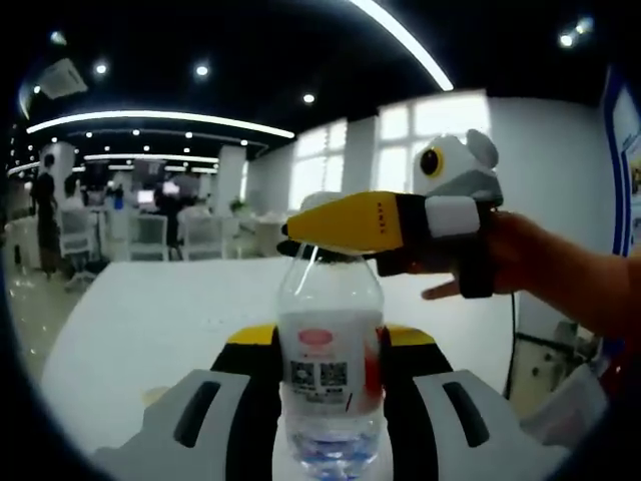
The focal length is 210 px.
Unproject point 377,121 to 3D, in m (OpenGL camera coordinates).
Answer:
(0.746, 1.749, -2.915)

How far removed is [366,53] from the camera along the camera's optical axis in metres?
1.96

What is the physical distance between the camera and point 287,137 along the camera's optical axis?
190.06 inches

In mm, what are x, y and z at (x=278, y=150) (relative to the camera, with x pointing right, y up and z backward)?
(-1313, 2200, -5185)

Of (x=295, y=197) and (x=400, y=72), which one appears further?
(x=295, y=197)

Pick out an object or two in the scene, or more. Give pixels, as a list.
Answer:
- clear water bottle [332, 361]
- white table [149, 321]

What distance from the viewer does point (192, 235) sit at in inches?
73.01

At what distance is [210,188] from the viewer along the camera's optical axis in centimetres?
492.1

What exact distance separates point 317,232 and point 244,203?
3604mm

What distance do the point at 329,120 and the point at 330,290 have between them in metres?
4.27

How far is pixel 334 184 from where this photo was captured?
366.1cm

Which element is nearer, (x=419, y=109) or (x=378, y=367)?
(x=378, y=367)

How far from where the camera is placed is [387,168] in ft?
9.31

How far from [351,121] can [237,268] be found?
128.31 inches

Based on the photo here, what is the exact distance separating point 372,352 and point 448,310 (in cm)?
73.2

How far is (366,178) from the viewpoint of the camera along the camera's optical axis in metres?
3.09

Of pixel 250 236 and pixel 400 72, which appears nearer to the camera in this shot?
pixel 400 72

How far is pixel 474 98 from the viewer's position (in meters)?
1.73
